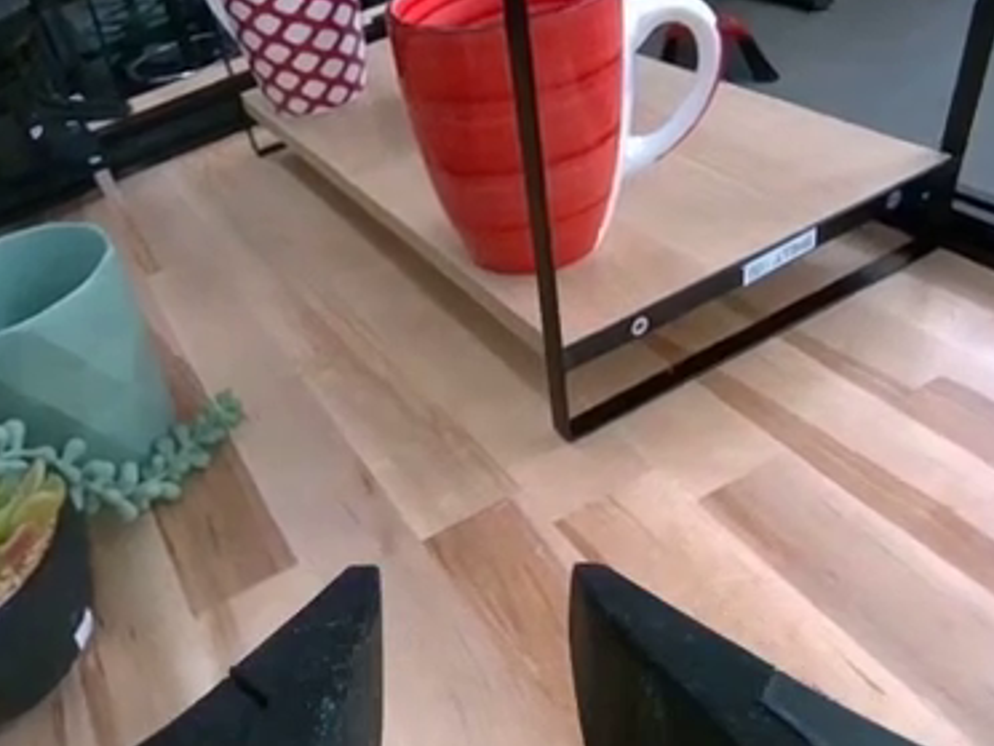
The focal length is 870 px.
> If a card slides sideways across the lens and the pale teal mug near column 25, row 335 is still visible after the red mug near column 589, row 20 is hidden, which side did the card come from, left or right?
Right
> If we want the red mug near column 589, row 20 and the pale teal mug near column 25, row 335 less likely to touch, which way should the red mug near column 589, row 20 be nudged sideways in the picture, right or left?
Right
> If this picture were rotated 90 degrees counterclockwise, which of the pale teal mug near column 25, row 335 or the red mug near column 589, row 20 would be further left?
The red mug
